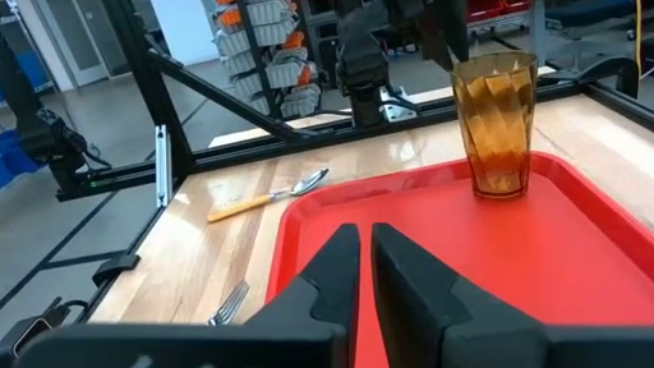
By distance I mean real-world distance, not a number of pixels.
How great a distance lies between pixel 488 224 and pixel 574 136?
0.23 metres

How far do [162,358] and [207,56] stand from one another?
553.1cm

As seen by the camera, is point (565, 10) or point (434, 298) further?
point (565, 10)

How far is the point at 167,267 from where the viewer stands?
0.52 m

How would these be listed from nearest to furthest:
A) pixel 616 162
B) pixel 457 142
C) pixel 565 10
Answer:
pixel 616 162, pixel 457 142, pixel 565 10

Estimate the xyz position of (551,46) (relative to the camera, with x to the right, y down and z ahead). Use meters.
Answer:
(1.604, -0.984, 2.905)

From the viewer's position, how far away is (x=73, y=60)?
4.79m

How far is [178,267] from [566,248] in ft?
1.41

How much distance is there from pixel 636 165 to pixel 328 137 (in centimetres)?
44.0

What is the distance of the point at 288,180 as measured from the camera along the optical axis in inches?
25.60

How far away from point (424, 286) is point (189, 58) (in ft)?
18.27

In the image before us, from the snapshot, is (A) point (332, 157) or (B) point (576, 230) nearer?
(B) point (576, 230)

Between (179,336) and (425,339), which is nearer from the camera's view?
(179,336)

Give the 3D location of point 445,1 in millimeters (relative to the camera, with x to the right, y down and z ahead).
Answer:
(113, -174, 386)

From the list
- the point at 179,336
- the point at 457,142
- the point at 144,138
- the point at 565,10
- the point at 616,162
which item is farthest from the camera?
the point at 144,138

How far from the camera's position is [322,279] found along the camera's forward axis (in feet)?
0.23

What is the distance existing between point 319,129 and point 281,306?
71.3 centimetres

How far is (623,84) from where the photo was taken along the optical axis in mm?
651

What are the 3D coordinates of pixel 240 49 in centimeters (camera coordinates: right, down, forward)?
(-55.9, -87.4, 262.6)

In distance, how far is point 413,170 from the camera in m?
0.54

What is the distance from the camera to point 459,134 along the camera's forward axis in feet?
2.12

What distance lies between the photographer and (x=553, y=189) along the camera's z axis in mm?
471

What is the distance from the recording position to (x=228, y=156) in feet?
2.49
